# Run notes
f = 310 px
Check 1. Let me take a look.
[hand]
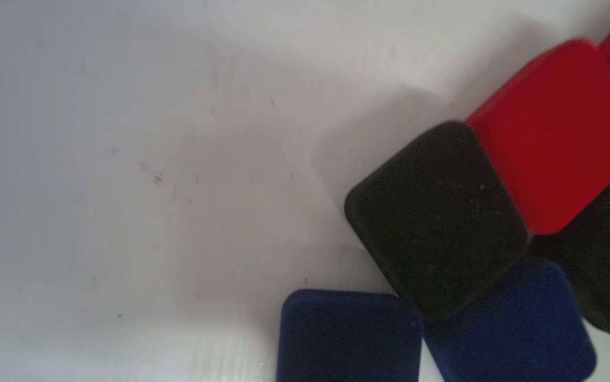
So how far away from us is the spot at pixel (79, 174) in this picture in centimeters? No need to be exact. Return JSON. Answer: {"value_cm": 12}
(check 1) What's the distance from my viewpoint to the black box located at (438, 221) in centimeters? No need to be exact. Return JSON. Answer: {"value_cm": 12}
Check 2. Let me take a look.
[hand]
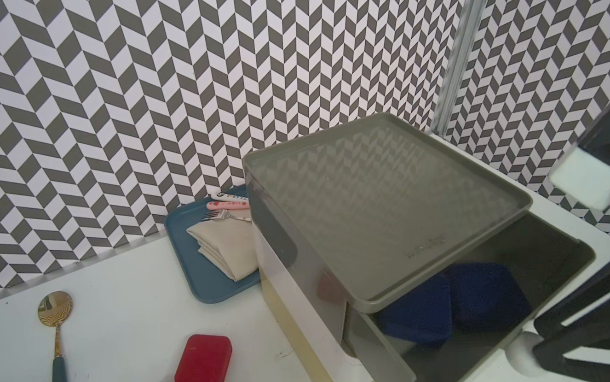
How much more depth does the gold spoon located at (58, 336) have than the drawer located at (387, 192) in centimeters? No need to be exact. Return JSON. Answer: {"value_cm": 10}
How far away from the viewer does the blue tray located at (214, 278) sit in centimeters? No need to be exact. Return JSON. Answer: {"value_cm": 46}
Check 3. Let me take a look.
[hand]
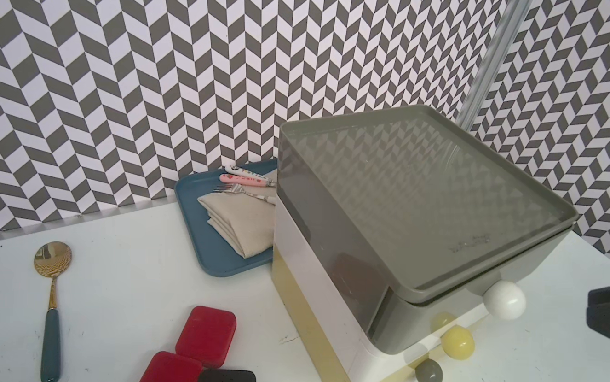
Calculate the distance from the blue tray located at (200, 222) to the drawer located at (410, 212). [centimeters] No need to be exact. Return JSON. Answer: {"value_cm": 35}
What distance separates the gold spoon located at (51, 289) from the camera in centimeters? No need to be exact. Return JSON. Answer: {"value_cm": 38}
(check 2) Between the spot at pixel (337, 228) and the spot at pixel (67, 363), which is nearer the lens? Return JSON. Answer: {"value": "spot at pixel (337, 228)"}
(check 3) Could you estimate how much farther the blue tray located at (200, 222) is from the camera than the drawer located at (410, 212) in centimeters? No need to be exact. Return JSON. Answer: {"value_cm": 24}
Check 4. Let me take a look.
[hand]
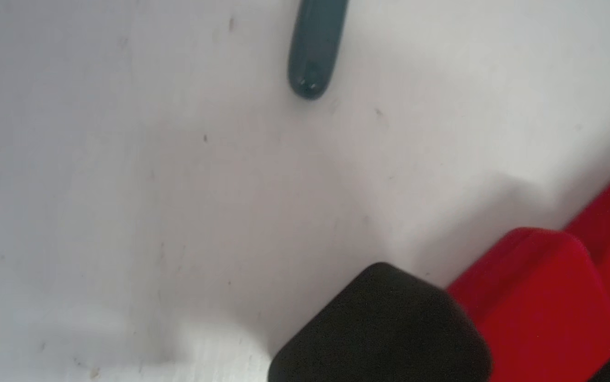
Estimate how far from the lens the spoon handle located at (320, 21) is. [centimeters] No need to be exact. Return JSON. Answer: {"value_cm": 11}
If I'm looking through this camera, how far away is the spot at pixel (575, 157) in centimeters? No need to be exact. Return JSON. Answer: {"value_cm": 14}
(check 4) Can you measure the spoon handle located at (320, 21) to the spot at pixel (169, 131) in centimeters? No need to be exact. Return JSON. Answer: {"value_cm": 6}
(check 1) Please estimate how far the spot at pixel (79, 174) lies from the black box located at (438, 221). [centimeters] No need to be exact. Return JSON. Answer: {"value_cm": 14}
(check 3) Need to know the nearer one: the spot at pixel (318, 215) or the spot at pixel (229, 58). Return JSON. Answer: {"value": "spot at pixel (318, 215)"}
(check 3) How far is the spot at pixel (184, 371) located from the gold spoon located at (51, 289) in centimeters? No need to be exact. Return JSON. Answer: {"value_cm": 21}
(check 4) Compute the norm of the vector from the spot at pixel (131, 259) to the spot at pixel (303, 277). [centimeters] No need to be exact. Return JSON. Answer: {"value_cm": 6}
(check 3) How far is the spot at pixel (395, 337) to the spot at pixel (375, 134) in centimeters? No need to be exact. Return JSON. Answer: {"value_cm": 19}
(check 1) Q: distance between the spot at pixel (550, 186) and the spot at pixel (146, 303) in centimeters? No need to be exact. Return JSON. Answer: {"value_cm": 17}
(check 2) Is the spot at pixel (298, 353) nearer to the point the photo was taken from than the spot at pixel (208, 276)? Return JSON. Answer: {"value": true}
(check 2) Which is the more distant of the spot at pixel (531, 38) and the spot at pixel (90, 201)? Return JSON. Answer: {"value": "spot at pixel (531, 38)"}
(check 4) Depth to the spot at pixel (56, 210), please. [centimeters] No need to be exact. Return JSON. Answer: {"value_cm": 10}
